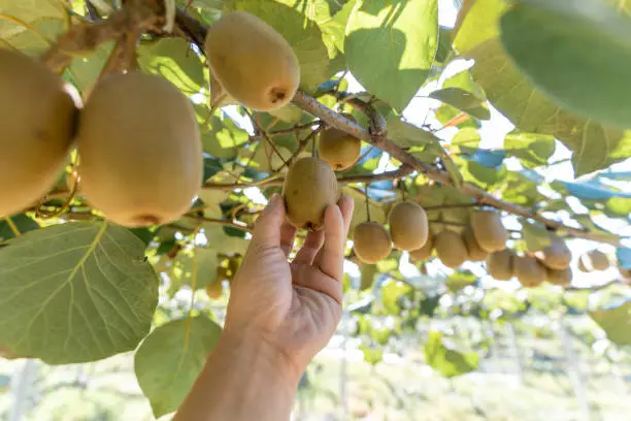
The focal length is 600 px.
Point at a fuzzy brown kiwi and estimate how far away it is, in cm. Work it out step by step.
Location: (139, 150)
Edges: (129, 73), (150, 224)
Span in pixels = √((150 - 129)² + (224 - 73)²) = 152 px
Physical span ≈ 6.7 cm
Depth = focal length · physical span / span in pixels = 600 · 6.7 / 152 = 26.4 cm
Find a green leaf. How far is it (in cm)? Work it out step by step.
Location: (174, 360)
Edges: (150, 400), (202, 316)
Span in pixels = √((202 - 150)² + (400 - 316)²) = 99 px
Physical span ≈ 9.3 cm
Depth = focal length · physical span / span in pixels = 600 · 9.3 / 99 = 56.4 cm
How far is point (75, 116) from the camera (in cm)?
26.8
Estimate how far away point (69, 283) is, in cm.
43.5
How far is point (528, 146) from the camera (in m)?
0.673
